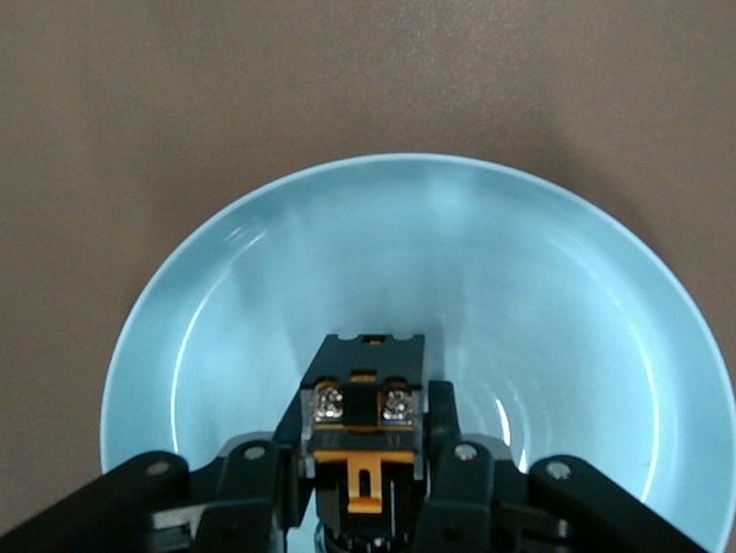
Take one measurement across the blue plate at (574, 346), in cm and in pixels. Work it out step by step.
Real span ~ 16.6 cm
Edges: (142, 295), (726, 372)
Span in the image = sqrt((726 - 142)**2 + (372 - 295)**2) = 589 px
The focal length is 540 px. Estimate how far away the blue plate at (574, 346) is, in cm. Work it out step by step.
Depth = focal length * real span / span in the image = 540 * 16.6 / 589 = 15.2 cm
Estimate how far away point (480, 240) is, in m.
0.16
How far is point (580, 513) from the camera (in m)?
0.10
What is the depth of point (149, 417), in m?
0.17
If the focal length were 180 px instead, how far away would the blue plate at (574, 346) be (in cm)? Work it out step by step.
Depth = focal length * real span / span in the image = 180 * 16.6 / 589 = 5.1 cm
